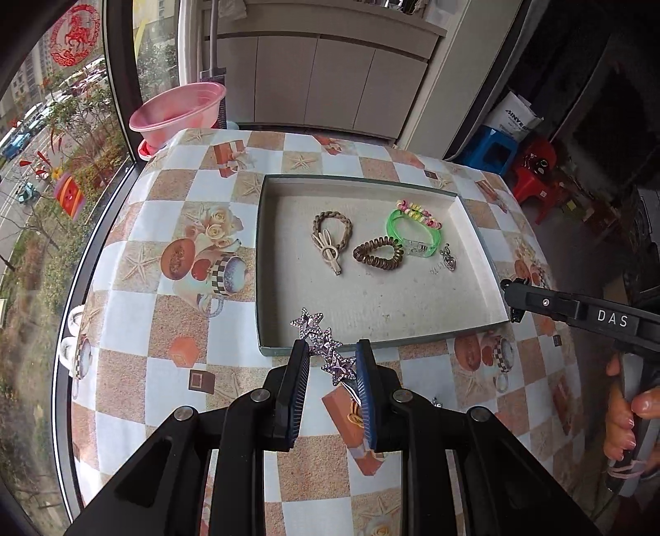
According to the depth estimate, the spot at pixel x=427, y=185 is 398 mm from the camera.
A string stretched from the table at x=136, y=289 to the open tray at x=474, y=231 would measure 435 mm.
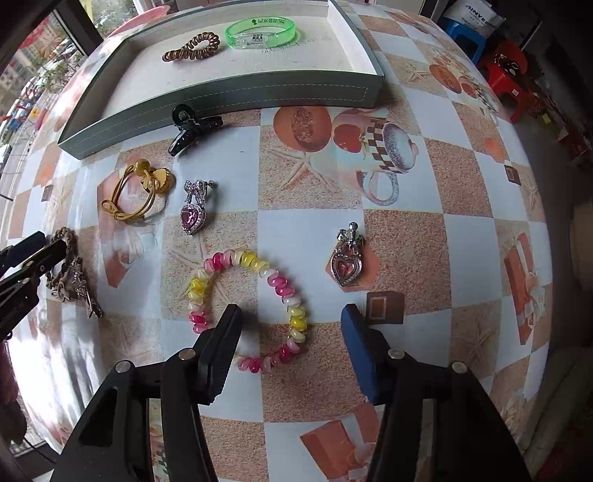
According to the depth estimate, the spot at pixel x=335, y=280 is 127 mm from the camera.
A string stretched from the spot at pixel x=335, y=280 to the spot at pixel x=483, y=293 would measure 121 mm.
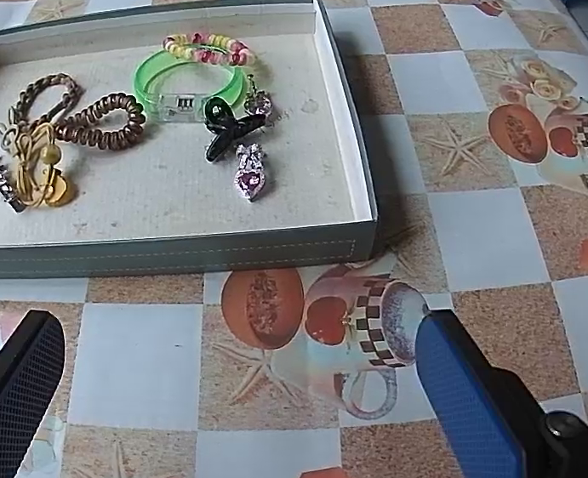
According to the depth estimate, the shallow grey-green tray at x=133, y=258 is 253 mm from the camera.
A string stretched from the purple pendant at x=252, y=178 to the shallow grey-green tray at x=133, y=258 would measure 84 mm.
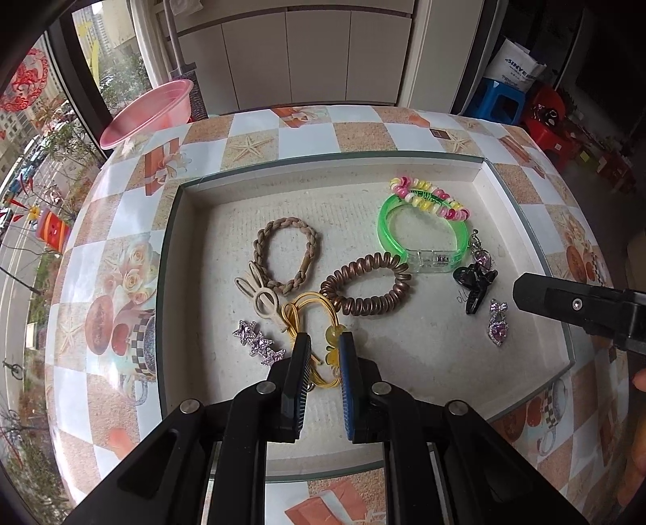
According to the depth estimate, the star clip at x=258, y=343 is 152 mm from the camera.
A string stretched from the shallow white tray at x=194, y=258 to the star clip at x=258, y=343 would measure 88 mm.
